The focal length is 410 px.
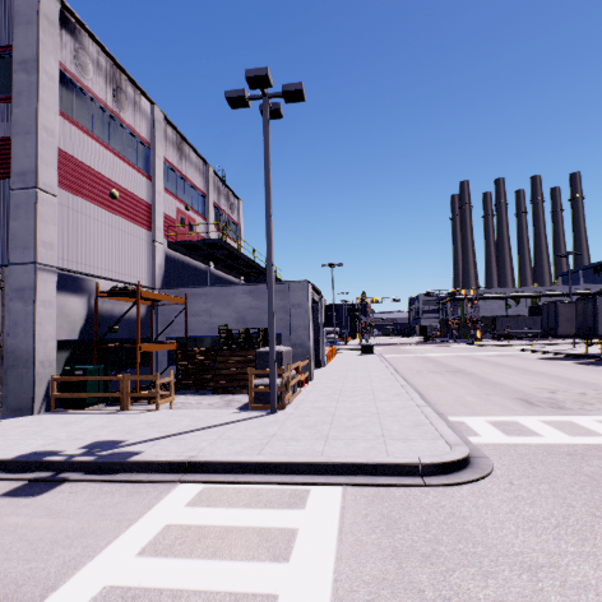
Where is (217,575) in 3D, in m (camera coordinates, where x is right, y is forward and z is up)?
(-0.91, 4.40, -2.99)

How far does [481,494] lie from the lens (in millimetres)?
6336

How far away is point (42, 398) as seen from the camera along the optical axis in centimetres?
1342

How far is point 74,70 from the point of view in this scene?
16.1 m

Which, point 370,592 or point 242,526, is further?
point 242,526

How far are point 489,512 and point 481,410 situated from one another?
25.7 ft

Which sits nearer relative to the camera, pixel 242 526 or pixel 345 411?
pixel 242 526

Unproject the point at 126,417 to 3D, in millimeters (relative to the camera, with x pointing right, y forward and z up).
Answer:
(-5183, 12144, -3487)

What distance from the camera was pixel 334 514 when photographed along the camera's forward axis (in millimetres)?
5796

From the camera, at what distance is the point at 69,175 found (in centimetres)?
1554

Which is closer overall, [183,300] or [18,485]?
[18,485]

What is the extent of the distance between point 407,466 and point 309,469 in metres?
1.74

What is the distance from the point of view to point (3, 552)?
16.6ft

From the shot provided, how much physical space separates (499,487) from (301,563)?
12.4 feet

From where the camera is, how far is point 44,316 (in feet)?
44.8

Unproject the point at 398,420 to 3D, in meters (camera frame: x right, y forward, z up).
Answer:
(2.55, 10.59, -3.12)

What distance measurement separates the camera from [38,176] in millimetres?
13739

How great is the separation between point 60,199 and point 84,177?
1.87 m

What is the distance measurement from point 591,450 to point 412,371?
56.7 feet

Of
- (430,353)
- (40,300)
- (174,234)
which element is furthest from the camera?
(430,353)

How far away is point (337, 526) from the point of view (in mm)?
5445

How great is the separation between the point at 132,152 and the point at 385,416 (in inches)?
690

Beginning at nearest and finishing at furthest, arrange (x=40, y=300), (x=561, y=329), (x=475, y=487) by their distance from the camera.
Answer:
(x=475, y=487) → (x=40, y=300) → (x=561, y=329)
